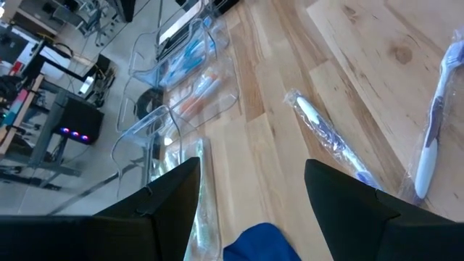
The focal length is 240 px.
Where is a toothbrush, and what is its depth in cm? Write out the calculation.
Location: (338, 148)
Opposite edges: (329, 151), (343, 140)
Size in pixels = √((343 − 329)² + (151 − 140)²) = 18 px
True size ≈ 2.3 cm
Depth = focal length × true size / size in pixels = 240 × 2.3 / 18 = 30.7 cm
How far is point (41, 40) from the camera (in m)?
3.576
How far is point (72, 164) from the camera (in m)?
3.476
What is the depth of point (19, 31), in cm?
335.0
